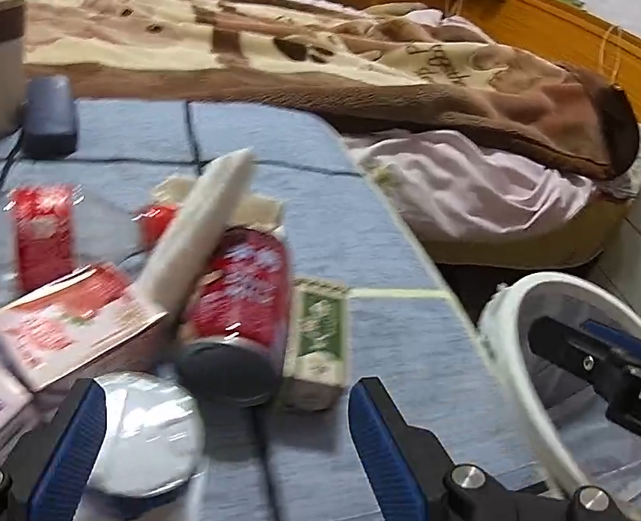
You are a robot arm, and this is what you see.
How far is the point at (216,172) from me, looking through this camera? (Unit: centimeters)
22.2 cm.
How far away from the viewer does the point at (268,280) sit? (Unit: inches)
8.6 in.
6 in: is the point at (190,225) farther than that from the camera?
Yes.
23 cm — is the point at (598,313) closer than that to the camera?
No.
